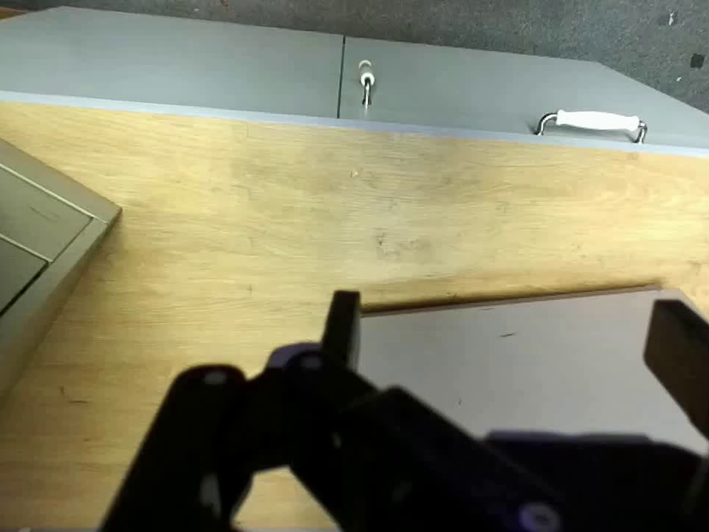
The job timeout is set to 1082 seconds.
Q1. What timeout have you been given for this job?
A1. 1082 seconds.

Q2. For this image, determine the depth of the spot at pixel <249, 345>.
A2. 56.7 cm.

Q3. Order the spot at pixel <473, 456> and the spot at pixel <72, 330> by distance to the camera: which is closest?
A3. The spot at pixel <473, 456>.

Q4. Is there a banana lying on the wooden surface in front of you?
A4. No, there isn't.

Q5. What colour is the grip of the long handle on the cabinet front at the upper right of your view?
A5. White.

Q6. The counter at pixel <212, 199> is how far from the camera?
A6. 48.5 cm.

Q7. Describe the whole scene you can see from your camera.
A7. I'm looking down at a light wood-look surface, with my dark gripper in the foreground over a pale, flat panel. A greyish panelled object sits at the left edge. Along the top are grey cabinet fronts with metal and white handles, and a speckled grey floor beyond them.

